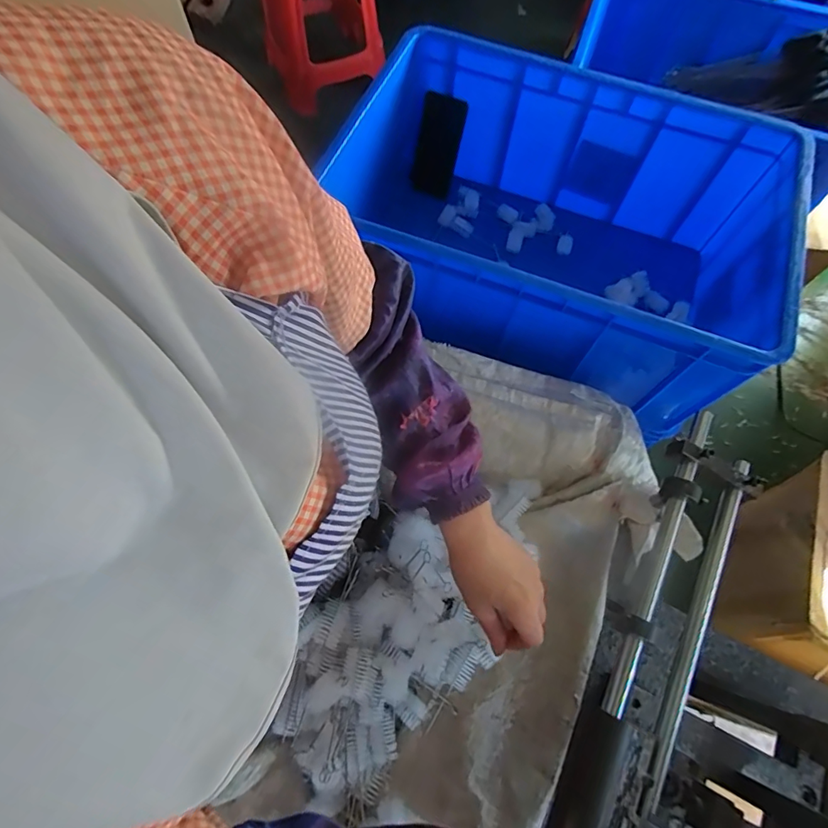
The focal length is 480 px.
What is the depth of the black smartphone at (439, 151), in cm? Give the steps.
Edges: (448, 95), (425, 194)
Actual span across the line of sight: about 18.7 cm
Span in pixels = sqrt((448 - 425)^2 + (194 - 95)^2) = 102 px
Depth = focal length * actual span / span in pixels = 480 * 18.7 / 102 = 88.0 cm
